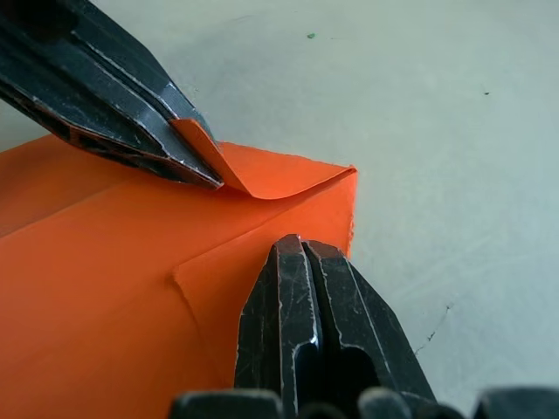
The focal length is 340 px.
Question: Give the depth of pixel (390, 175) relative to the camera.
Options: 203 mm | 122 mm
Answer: 122 mm

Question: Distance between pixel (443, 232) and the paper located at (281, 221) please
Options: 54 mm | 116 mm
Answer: 54 mm

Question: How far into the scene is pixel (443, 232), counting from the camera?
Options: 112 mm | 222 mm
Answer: 112 mm

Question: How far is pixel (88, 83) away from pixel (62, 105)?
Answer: 9 mm

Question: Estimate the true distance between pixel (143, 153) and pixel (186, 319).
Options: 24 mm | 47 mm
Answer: 47 mm

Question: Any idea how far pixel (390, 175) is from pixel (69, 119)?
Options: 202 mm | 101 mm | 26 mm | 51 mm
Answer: 101 mm

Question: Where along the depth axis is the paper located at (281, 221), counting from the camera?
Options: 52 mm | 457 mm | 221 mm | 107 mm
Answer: 107 mm

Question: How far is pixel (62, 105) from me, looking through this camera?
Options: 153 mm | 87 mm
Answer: 87 mm

